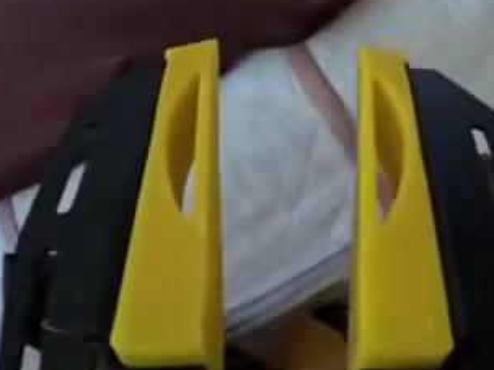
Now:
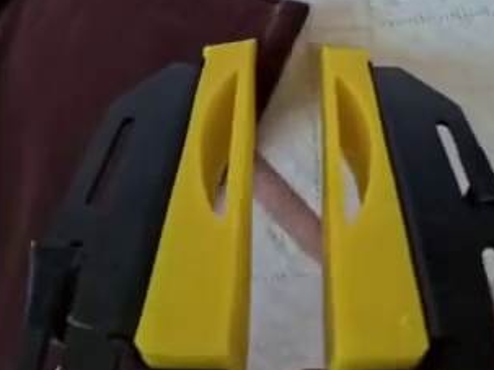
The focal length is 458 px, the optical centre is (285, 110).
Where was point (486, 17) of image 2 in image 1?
out of view
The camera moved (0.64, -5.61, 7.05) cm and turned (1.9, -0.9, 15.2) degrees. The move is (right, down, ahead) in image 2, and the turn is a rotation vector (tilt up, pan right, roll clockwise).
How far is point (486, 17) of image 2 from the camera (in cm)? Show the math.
Same point in image 1: out of view, so can't triangulate
Depth: about 17.7 cm
